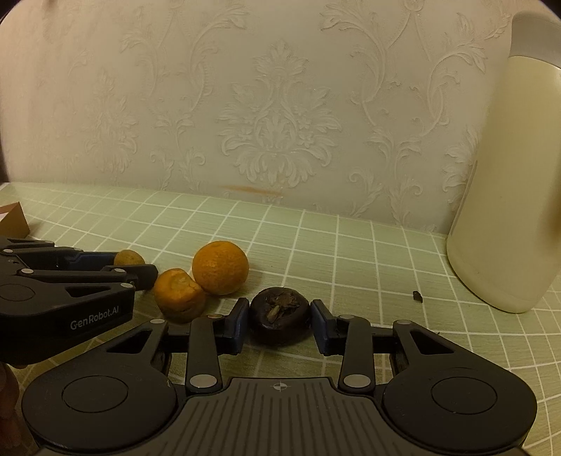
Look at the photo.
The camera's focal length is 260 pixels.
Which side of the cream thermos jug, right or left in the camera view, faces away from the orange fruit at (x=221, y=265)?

right

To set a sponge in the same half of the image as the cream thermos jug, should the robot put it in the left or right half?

right

